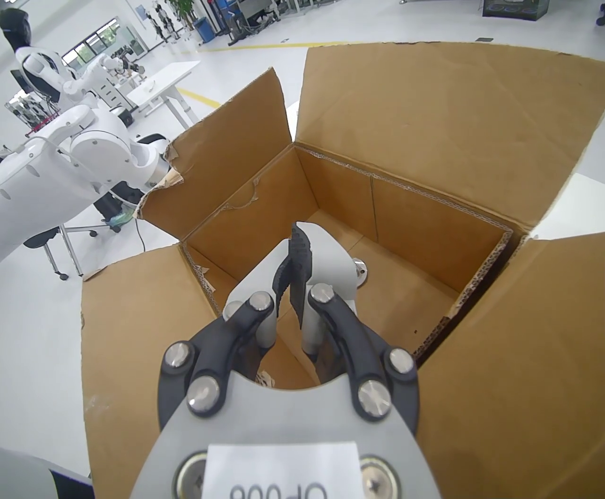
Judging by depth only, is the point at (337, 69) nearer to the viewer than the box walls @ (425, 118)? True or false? false
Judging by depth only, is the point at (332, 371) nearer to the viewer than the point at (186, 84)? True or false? true
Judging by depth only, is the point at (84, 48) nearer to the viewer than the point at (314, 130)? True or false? false
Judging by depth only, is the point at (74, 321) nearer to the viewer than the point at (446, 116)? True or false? false
